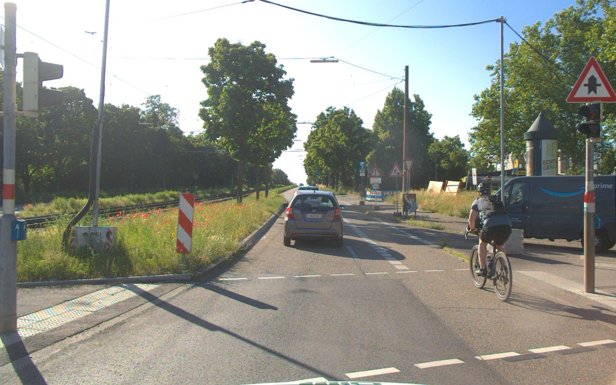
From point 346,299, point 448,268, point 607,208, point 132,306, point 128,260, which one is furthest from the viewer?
point 607,208

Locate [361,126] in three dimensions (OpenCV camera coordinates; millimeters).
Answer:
(6997, -8650, 74837)

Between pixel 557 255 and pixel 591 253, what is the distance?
5.78ft

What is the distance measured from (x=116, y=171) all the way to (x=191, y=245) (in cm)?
6345

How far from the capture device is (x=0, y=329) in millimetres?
5552

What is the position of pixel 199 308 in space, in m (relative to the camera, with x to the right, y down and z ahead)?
(-1.51, 1.51, 6.91)

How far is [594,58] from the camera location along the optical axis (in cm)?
856

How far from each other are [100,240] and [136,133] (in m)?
68.9

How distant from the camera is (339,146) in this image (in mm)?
70128

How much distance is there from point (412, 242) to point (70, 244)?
10353mm

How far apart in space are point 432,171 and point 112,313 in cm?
6116

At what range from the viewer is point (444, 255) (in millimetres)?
13292

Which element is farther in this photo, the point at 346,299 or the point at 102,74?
the point at 102,74

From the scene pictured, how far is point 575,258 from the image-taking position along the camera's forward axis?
13292 millimetres

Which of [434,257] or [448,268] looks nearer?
[448,268]

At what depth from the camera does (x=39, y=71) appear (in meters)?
5.30

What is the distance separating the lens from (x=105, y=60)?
1009 cm

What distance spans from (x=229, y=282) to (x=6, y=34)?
4870 millimetres

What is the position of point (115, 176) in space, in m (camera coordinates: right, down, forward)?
(-29.55, -1.84, 77.24)

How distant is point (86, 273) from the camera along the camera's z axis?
27.1 ft

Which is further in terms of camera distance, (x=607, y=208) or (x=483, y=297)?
(x=607, y=208)

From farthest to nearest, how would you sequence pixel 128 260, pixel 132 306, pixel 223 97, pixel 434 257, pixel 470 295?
pixel 223 97 > pixel 434 257 > pixel 128 260 > pixel 470 295 > pixel 132 306

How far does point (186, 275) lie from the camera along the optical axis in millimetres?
8705
